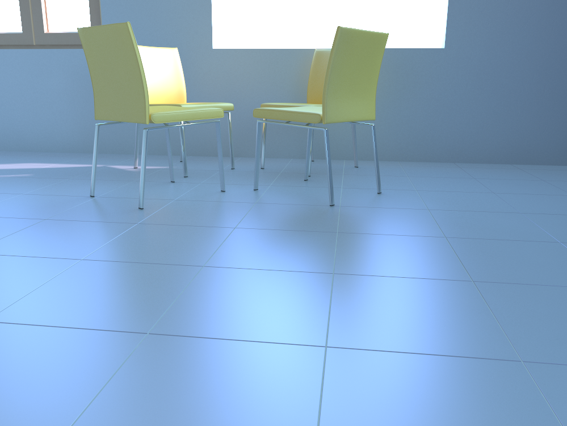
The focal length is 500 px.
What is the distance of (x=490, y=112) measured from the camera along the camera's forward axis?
3181mm

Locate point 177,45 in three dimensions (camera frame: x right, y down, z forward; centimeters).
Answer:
(-70, -111, 333)

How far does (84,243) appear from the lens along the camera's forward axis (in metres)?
1.56

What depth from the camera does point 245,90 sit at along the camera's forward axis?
3348 millimetres

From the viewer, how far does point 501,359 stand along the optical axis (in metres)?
0.91

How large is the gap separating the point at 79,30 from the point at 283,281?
4.68 ft

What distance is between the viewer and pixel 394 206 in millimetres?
2077

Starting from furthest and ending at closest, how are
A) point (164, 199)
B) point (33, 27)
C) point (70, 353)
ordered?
point (33, 27)
point (164, 199)
point (70, 353)

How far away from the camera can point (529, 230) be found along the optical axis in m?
1.74

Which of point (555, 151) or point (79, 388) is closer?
point (79, 388)

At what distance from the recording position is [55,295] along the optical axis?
117 cm

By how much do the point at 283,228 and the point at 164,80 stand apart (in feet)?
5.37

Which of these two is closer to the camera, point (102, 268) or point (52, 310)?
point (52, 310)

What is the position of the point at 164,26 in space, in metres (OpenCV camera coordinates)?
(-0.78, -1.23, 3.32)

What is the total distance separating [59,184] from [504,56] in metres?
2.67

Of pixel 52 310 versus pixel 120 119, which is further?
pixel 120 119

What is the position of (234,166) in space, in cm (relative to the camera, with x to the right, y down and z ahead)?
(-29, -28, 296)

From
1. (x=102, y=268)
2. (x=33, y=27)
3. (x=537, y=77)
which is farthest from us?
(x=33, y=27)

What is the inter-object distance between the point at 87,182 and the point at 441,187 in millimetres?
1775

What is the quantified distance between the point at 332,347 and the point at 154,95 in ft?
7.65

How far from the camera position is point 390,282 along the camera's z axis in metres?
1.27

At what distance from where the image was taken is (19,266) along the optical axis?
1.35 meters

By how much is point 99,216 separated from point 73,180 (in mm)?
805
